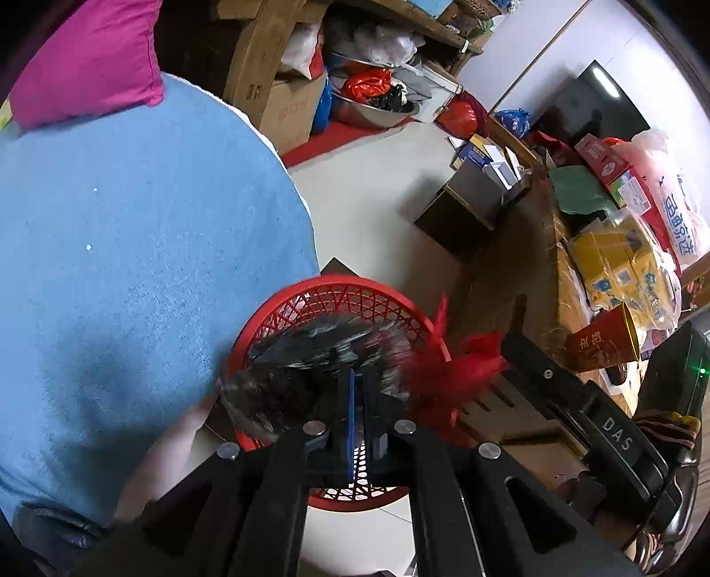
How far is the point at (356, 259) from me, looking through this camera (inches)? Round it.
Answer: 30
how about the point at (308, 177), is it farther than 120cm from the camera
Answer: no
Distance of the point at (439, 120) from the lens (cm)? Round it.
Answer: 146
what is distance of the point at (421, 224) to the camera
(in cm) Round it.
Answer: 91
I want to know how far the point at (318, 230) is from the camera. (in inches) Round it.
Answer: 30
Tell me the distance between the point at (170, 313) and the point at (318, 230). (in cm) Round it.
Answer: 63
